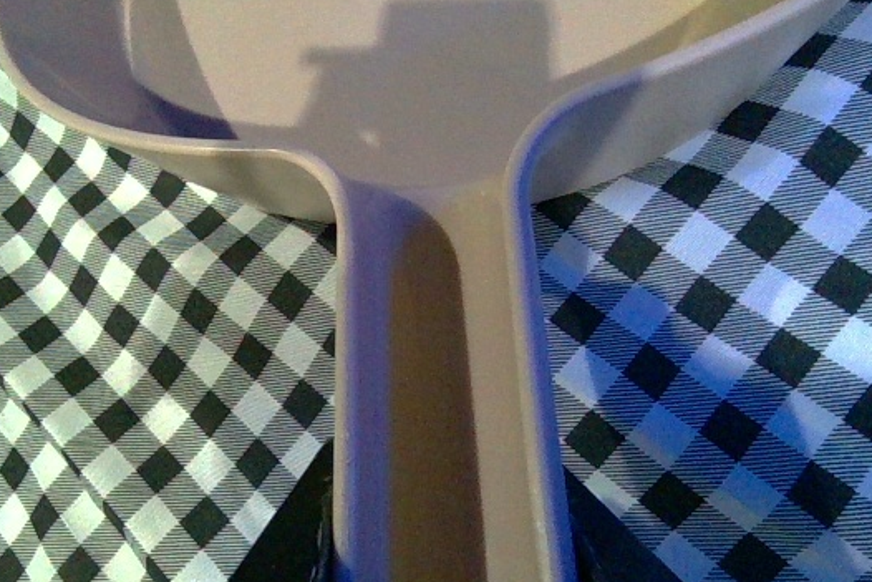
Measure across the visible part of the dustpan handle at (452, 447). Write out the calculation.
Real span ≈ 2.7 cm
Edge pixels: (337, 447), (557, 447)
Apparent span = 557 - 337 = 220 px
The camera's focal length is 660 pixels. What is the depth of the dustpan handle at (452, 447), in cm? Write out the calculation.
Depth = focal length * real span / apparent span = 660 * 2.7 / 220 = 8.1 cm
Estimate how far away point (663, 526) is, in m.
0.142
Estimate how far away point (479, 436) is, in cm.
9.1
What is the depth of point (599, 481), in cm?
14.8
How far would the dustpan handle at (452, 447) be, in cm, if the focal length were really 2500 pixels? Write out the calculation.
Depth = focal length * real span / apparent span = 2500 * 2.7 / 220 = 30.7 cm
